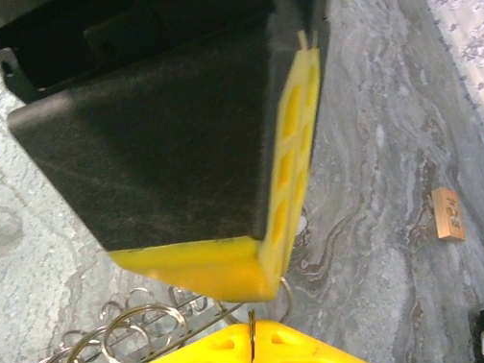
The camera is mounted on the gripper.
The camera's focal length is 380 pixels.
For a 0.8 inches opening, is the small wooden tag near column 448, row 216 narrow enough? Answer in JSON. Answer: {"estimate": false}
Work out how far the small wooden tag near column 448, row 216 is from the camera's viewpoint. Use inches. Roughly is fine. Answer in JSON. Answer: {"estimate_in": 16}
